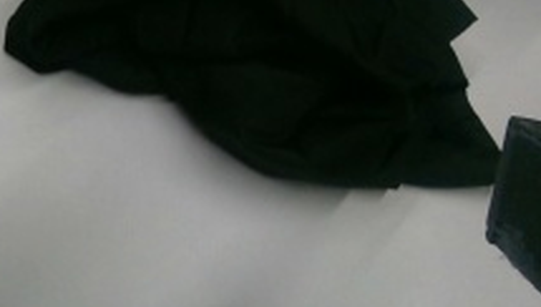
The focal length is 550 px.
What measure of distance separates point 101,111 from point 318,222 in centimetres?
9.4

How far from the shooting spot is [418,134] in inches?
8.51

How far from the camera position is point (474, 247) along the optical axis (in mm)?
218

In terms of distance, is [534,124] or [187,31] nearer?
[534,124]

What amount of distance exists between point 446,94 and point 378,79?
39 mm

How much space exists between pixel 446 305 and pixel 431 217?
0.034m

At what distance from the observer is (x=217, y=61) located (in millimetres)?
206

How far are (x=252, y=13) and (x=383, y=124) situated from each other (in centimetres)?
6.2

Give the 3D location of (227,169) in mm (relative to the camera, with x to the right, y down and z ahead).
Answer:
(-17, 6, 212)

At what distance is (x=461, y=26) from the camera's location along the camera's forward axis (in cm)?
24.8

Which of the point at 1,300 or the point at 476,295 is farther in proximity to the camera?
the point at 476,295

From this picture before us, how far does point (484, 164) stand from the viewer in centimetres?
23.2

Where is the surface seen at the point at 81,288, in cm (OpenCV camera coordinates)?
(-6.1, 4.3, 17.2)

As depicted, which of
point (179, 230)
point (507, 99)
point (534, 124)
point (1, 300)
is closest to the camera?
point (534, 124)

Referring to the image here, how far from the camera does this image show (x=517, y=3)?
32.6cm

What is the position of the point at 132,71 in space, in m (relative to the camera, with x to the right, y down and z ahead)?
(-0.057, -0.034, 0.218)

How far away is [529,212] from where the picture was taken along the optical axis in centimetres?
9.0

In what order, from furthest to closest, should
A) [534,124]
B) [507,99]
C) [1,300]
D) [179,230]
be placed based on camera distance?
[507,99]
[179,230]
[1,300]
[534,124]

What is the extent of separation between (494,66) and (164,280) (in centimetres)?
19.7

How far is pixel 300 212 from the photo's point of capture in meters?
0.209

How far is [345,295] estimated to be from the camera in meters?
0.194

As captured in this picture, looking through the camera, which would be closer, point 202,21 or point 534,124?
point 534,124

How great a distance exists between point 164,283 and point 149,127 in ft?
0.213
